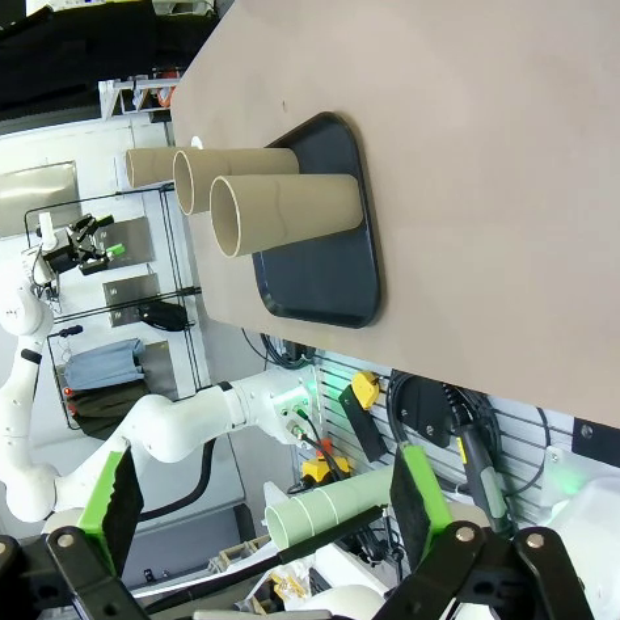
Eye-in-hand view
1. Please work out how wide the cup seen at (262,213) is. Measure in centimeters.
7.0 cm
2. Now determine: the cup seen at (262,213) or the black tray, which is farther from the camera?
the black tray
3. Give me the longest visible dimension of the cup seen at (262,213). Measure in centimeters.
16.7 cm
